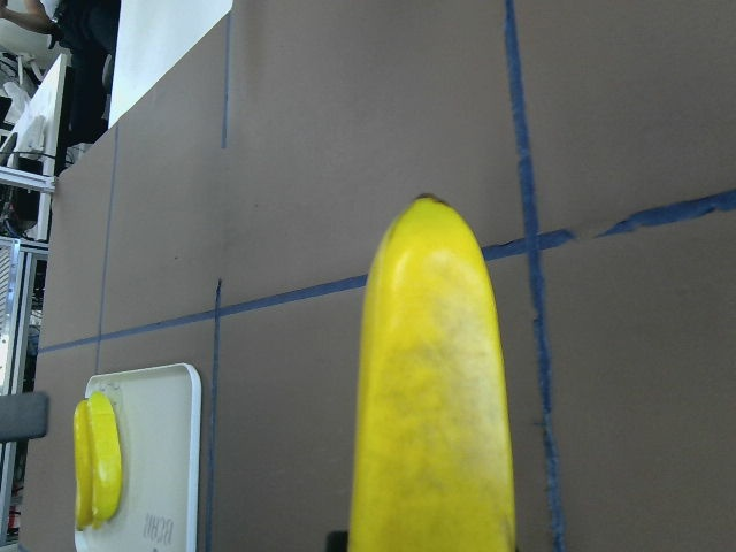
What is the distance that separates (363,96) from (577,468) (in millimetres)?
347

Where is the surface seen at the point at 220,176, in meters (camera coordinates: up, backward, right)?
(0.121, -0.658, -0.184)

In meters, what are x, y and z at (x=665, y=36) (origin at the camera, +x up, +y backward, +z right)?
(0.133, -0.297, 0.166)

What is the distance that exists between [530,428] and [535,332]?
2.28 inches

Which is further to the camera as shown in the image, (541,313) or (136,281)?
(136,281)

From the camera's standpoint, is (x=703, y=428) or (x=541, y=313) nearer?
(x=703, y=428)

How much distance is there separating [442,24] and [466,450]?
389mm

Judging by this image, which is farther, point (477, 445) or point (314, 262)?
point (314, 262)

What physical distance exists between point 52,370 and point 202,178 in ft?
2.141

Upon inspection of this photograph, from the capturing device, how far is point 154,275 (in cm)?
76.5

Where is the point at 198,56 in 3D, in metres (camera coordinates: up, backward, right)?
(0.310, -0.756, -0.243)

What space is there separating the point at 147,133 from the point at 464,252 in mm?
849

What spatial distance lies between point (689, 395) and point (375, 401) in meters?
0.217

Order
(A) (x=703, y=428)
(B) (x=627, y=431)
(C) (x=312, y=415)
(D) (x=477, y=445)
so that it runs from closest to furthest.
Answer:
(D) (x=477, y=445)
(A) (x=703, y=428)
(B) (x=627, y=431)
(C) (x=312, y=415)

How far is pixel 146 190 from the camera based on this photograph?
831mm

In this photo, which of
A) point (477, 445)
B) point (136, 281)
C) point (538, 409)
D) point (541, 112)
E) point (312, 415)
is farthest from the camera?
point (136, 281)

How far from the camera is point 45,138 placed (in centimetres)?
189.1

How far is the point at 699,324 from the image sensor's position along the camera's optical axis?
0.266 metres

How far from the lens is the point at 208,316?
633 mm

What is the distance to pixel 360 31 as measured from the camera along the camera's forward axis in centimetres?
49.4

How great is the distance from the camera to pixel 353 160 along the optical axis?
477 mm

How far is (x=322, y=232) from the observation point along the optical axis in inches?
19.53

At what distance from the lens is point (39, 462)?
1.050m
